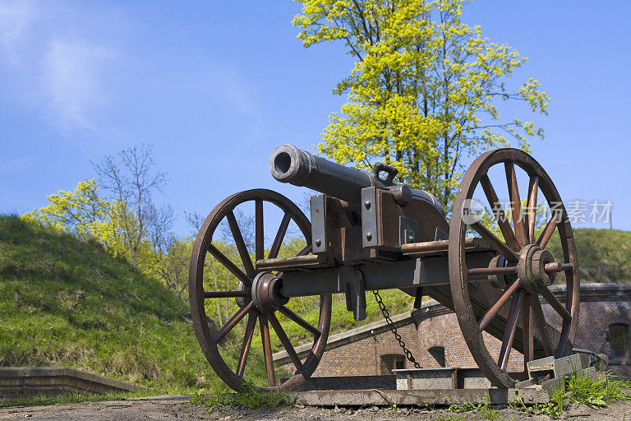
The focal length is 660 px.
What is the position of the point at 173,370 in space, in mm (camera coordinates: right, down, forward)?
(-2933, 3307, 13623)

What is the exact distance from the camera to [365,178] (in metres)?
6.38

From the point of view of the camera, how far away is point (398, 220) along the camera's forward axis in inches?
252

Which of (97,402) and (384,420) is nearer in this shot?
(384,420)

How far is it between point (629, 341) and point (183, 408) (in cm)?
1520

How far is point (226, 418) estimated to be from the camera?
6.54 m

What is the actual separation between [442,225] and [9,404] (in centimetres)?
631

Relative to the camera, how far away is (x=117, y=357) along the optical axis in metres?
13.4

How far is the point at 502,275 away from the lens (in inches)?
256

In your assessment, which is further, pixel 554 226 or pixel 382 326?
pixel 382 326

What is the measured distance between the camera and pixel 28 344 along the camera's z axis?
41.1 feet

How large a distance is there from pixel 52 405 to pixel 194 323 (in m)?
2.75

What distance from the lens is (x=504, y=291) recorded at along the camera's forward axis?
6.83m

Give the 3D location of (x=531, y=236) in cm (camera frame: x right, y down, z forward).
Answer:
(223, 27, 678)

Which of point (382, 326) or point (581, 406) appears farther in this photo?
point (382, 326)

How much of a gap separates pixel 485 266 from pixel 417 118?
14.0 meters

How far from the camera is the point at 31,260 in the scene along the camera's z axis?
618 inches

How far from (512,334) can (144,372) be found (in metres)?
9.41

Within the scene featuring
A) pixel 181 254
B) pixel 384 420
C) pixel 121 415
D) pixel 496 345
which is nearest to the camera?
pixel 384 420

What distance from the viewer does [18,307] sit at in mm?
13793

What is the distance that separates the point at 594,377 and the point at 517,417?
5.70 ft

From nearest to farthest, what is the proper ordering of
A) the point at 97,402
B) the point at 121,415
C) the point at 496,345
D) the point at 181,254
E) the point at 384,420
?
the point at 384,420
the point at 121,415
the point at 97,402
the point at 496,345
the point at 181,254

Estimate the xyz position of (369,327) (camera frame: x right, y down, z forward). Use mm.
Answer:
(1621, 3527, 19839)
